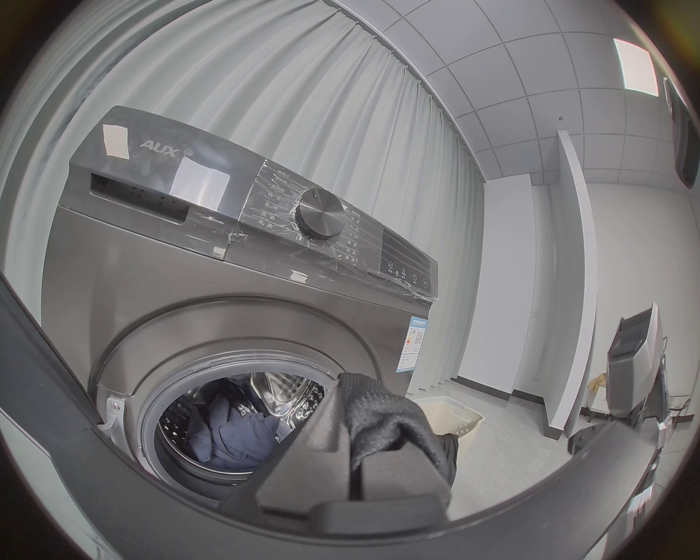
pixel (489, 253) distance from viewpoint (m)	2.17
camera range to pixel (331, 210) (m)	0.21
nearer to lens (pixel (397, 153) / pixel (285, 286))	pixel (285, 286)
